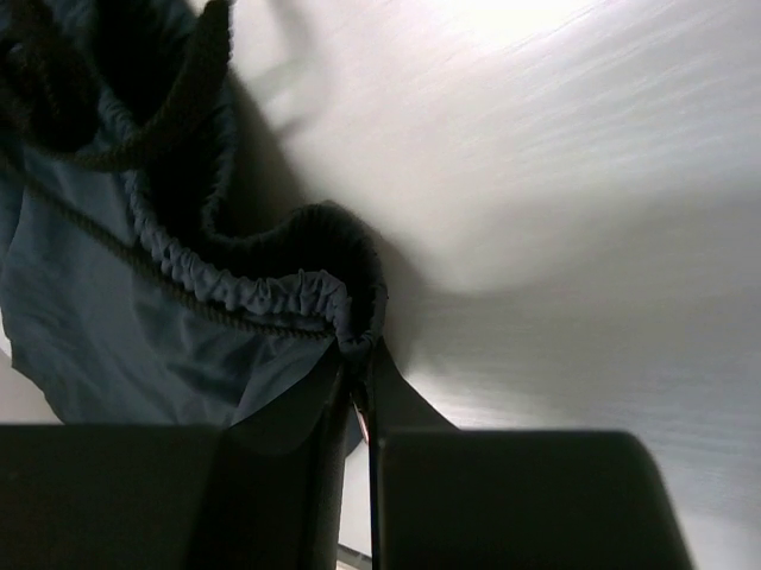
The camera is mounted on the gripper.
(1) For alignment with the gathered elastic waistband @ x=274, y=291, is a left correction of the hand required?
Solution: Yes
(2) What's the remaining forward stroke to the gathered elastic waistband @ x=274, y=291?
Solution: 0.9 centimetres
